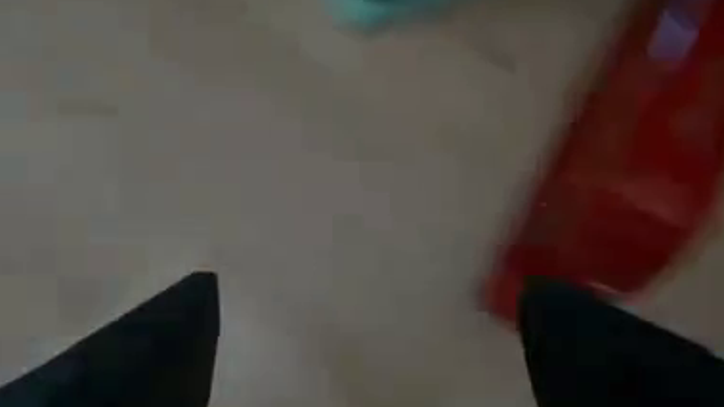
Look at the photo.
Question: gripper pushed 10 cm where it points... still short of the blurred stapler seen at x=665, y=115? (yes/no)
Answer: no

Question: Can you confirm the jaws are lined up with the blurred stapler seen at x=665, y=115 to within 3.3 cm? (yes/no)
Answer: no

